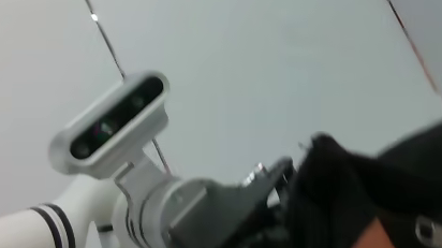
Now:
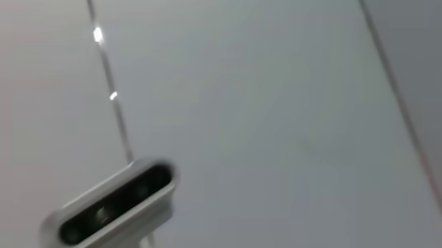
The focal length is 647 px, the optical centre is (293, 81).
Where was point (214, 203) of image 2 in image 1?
[210, 105]
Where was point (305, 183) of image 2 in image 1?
[294, 74]
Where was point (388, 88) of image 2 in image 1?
out of view
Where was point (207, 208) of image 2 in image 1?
[204, 111]
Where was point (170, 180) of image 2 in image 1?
[161, 90]
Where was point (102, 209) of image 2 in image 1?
[104, 124]
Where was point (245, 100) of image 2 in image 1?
[223, 2]
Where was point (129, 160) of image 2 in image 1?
[121, 76]
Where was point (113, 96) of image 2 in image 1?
[94, 17]
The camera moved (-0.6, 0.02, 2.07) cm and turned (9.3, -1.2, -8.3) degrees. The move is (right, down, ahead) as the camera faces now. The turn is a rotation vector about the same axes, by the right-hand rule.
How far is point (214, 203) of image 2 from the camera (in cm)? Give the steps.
In image 1: (210, 105)
Lens distortion: small
Without the rotation = (210, 105) rotated by (-9.3, 1.2, 8.3) degrees = (212, 200)
Disparity in y = 200 - 203 = -3 px, too small to triangulate
Estimated depth ~ 84.4 cm
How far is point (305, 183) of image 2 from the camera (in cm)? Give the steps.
In image 1: (294, 74)
Lens distortion: small
Without the rotation = (294, 74) rotated by (-9.3, 1.2, 8.3) degrees = (301, 181)
Disparity in x = 301 - 305 = -4 px, too small to triangulate
Estimated depth ~ 90.3 cm
